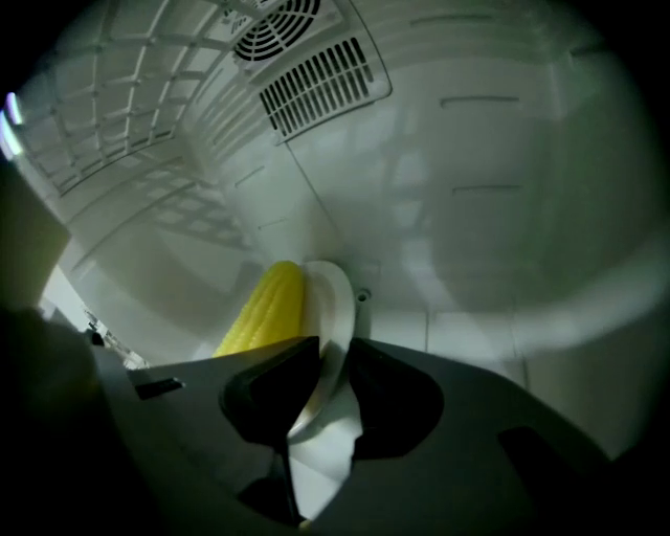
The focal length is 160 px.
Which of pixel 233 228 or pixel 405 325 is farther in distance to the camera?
pixel 233 228

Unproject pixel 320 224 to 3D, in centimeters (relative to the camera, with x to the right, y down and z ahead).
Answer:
(-1.3, -4.0, 15.3)

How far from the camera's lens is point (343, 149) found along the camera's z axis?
0.332ft

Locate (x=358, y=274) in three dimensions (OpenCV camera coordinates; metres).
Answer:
(0.025, 0.010, 0.163)

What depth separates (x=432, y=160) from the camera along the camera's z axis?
3.29 inches

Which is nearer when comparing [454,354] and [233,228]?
[454,354]

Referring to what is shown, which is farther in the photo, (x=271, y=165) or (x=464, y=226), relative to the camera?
(x=271, y=165)

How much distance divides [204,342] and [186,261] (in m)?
0.10

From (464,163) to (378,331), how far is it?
0.14 m

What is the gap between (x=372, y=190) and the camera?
0.374 feet

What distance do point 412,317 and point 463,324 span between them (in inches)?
1.53

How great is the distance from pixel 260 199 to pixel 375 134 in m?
0.13

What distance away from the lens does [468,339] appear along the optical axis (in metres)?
0.08

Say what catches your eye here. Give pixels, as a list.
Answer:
- corn (264,310)
- plate (334,315)

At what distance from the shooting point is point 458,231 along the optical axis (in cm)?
10.4

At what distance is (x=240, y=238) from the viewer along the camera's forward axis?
0.21m

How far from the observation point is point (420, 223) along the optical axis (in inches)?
4.51

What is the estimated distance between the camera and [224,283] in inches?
7.54
